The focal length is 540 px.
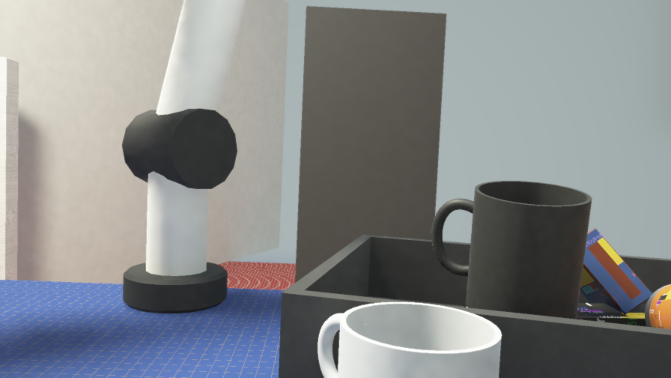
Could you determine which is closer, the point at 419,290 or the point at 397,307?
the point at 397,307

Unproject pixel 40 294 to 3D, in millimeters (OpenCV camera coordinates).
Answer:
(-332, 118, 608)

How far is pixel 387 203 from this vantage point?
2.21 metres

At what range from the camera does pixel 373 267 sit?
25.60 inches

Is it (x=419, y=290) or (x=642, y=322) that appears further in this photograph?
(x=419, y=290)

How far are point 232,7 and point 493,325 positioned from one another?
452 mm

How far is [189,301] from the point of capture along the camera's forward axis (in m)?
0.56

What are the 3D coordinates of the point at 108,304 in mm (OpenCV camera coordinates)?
(-244, 124, 582)

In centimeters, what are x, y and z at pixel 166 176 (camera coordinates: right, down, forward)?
(-17.7, -1.3, 56.5)

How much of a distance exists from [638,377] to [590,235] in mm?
196

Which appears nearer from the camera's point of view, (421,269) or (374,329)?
(374,329)

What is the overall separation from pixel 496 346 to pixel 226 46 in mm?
448

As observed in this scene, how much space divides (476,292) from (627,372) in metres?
0.14

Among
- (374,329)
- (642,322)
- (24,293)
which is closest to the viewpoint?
(374,329)

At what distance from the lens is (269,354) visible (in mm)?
459

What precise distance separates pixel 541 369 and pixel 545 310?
9.4 centimetres

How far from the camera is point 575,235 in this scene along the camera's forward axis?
413 millimetres

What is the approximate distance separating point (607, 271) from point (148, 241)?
45.9cm

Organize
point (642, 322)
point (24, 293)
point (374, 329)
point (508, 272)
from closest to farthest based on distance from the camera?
point (374, 329)
point (508, 272)
point (642, 322)
point (24, 293)

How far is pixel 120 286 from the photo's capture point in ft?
2.15

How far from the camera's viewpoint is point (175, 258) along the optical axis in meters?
0.57

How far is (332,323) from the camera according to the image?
13.75 inches

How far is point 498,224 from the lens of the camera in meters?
0.42
